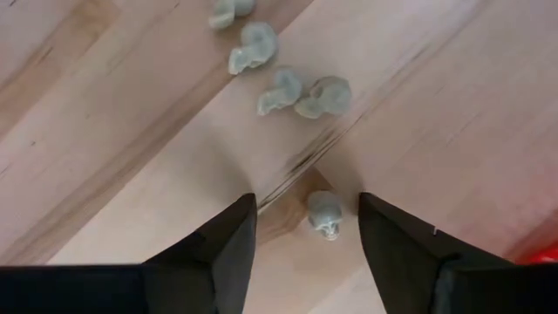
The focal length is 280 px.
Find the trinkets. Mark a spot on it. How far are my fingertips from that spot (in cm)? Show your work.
Where the fingertips would meet: at (311, 204), depth ≈ 10.9 cm
Trinkets: at (324, 214), depth ≈ 10.2 cm
Ahead = object depth - fingertip depth = 10.2 - 10.9 = -0.7 cm
Right of the fingertips ≈ 0.4 cm
Down from the fingertips ≈ 0.2 cm
Straight-line distance = √(ahead² + right² + down²) = √((-0.7)² + 0.4² + 0.2²) = 0.8 cm
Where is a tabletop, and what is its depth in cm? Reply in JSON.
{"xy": [104, 131], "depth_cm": 10.2}
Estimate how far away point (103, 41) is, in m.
0.098
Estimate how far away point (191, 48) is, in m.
0.098
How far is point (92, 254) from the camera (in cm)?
10.8
